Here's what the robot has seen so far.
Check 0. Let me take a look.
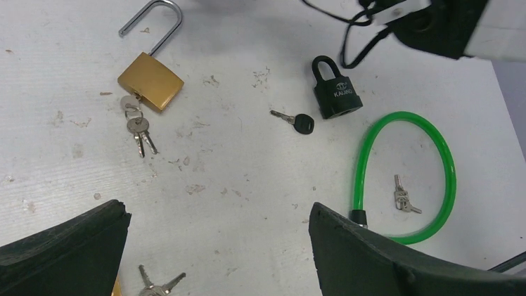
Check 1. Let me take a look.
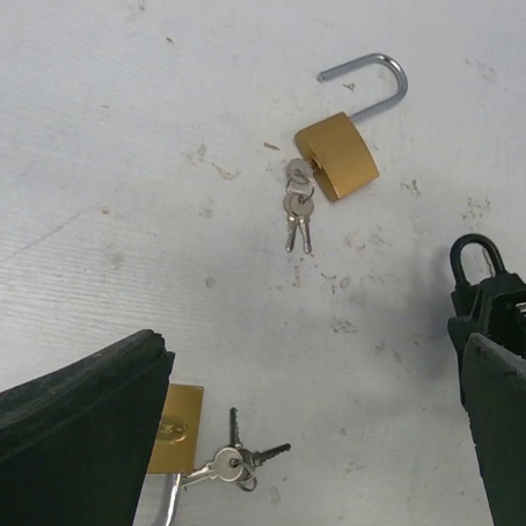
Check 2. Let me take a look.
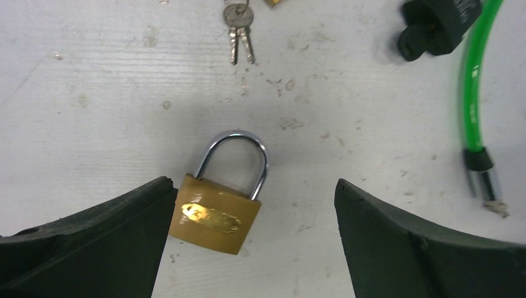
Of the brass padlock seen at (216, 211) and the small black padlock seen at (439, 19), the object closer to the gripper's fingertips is the brass padlock.
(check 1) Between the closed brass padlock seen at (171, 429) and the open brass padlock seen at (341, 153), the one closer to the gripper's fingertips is the closed brass padlock.
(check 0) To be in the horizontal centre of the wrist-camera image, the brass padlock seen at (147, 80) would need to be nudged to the right.
